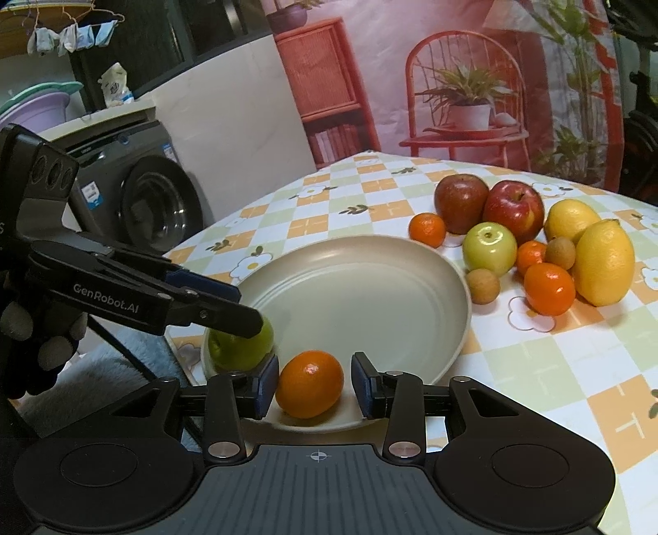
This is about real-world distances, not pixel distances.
I want to know how far pixel (478,169) is from pixel (93,401). Answer: 23.8 inches.
The orange at (309,384) is it farther from camera than pixel (545,115)? Answer: No.
Which of pixel (56,356) or pixel (478,169) is the shorter distance from the camera? Answer: Pixel (56,356).
Say how much deeper pixel (250,339) sits than pixel (97,473). Answer: 5.8 inches.
Is the distance from the camera to pixel (93,401) smaller than the distance from the camera to pixel (141,195)? Answer: Yes.
Can you measure pixel (545,115) to the orange at (309,384)? Answer: 43.3 inches.
Any idea how far pixel (141,195) is from pixel (250,339)? Answer: 45.0 inches.
